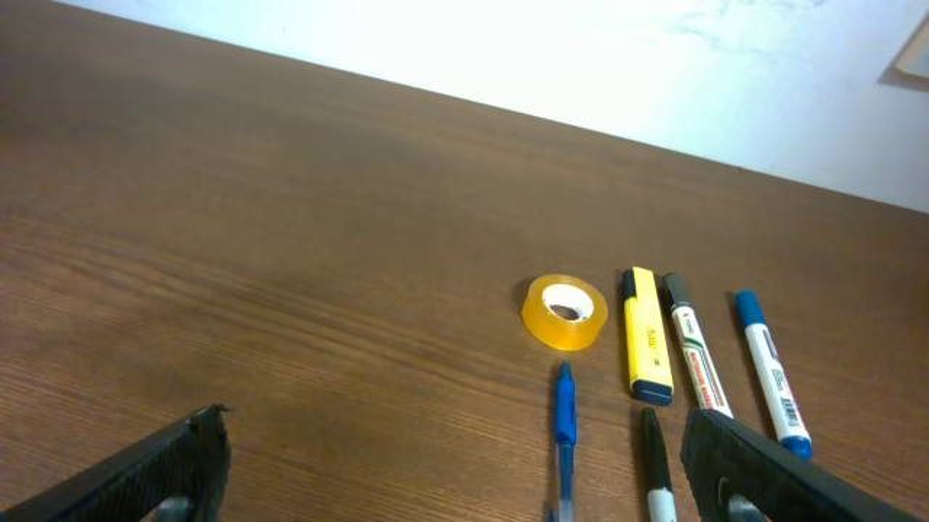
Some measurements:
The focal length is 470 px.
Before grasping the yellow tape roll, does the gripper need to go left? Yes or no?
No

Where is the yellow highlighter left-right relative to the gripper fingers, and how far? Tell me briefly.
118 mm right or so.

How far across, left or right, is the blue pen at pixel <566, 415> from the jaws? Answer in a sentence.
That's 59 mm right.

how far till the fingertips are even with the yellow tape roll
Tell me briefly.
Close to 220 mm.

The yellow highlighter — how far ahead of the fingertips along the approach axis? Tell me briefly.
171 mm forward.

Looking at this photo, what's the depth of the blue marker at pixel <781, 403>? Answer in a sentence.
The camera is 288 mm from the blue marker at pixel <781, 403>.

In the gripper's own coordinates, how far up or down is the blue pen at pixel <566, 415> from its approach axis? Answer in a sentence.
For the arm to point straight at the blue pen at pixel <566, 415>, its up/down shift in the gripper's own frame is 118 mm down.

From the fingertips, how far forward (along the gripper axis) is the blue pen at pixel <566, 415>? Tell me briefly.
Roughly 132 mm.

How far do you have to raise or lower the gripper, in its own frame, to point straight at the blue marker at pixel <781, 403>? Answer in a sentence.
The up/down offset of the blue marker at pixel <781, 403> from the tool axis, in gripper coordinates, is 130 mm down.

